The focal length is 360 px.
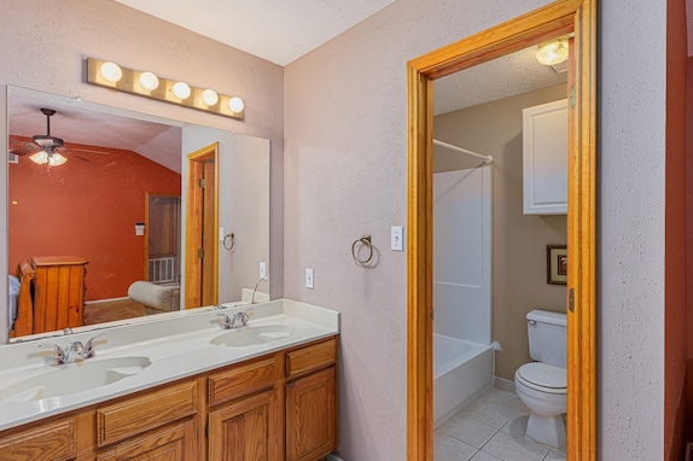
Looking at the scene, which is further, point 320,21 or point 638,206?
point 320,21

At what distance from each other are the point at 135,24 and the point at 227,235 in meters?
1.19

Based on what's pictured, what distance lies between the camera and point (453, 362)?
276cm

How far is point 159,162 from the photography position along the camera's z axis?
2.00 meters

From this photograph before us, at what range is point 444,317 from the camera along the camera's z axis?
10.9ft

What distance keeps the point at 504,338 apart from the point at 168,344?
255cm

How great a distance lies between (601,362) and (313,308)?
1.50 metres

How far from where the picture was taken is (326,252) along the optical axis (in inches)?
86.1

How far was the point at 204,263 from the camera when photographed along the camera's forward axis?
2.18 metres

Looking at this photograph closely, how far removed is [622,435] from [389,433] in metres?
1.03

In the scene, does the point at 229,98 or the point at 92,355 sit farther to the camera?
the point at 229,98

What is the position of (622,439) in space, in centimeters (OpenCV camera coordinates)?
(89, 68, 116)

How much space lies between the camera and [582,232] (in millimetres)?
1216

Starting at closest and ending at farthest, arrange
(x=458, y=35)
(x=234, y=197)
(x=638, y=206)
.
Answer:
(x=638, y=206), (x=458, y=35), (x=234, y=197)

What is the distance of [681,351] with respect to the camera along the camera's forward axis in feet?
5.38

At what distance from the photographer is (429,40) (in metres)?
1.68

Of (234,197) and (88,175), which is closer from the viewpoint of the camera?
(88,175)

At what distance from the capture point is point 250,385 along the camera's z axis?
5.59 feet

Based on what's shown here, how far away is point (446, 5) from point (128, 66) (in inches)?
61.1

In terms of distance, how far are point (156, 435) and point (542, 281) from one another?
2717 millimetres

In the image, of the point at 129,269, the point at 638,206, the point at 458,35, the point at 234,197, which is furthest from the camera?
the point at 234,197

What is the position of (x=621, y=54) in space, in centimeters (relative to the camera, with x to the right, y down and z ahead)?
(88, -56, 115)

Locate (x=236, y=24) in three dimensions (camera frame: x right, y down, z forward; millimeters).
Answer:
(-593, -1107, 1978)
